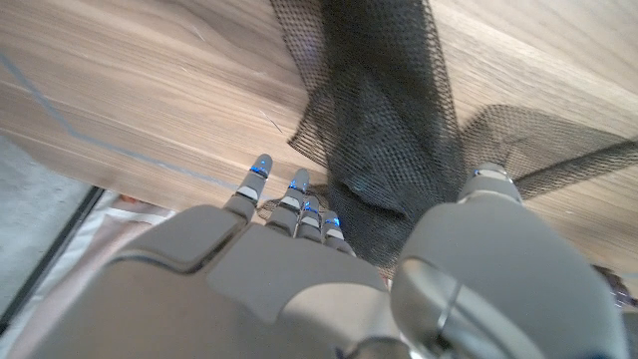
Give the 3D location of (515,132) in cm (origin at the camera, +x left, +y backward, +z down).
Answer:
(-18.9, -21.7, -5.0)

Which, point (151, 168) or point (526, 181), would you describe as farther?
point (151, 168)

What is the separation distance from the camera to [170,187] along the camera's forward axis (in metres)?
0.513

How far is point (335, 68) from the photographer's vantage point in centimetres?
20.4

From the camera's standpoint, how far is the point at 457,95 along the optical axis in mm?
204

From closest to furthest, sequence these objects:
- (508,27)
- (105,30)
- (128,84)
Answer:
(508,27)
(105,30)
(128,84)

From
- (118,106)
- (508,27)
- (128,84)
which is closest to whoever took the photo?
(508,27)

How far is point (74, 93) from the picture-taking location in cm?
32.3

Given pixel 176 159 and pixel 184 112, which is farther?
pixel 176 159

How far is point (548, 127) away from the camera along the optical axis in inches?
8.19

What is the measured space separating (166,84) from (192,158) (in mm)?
145

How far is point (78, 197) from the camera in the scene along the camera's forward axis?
625mm

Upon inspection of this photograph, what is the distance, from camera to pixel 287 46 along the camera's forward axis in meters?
0.204

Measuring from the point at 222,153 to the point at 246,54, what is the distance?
18.1 centimetres

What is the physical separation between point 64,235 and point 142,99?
21.83 inches

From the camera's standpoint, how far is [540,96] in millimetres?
190

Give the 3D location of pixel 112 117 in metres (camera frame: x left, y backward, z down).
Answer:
(0.332, -0.349, -0.102)

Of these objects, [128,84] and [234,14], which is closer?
[234,14]

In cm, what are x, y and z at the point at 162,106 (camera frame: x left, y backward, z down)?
(21.9, -30.4, -10.3)

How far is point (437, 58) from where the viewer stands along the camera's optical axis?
175mm

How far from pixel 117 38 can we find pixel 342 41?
0.801ft

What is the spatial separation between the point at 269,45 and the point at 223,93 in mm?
90

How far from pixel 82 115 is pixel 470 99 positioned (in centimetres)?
55.3
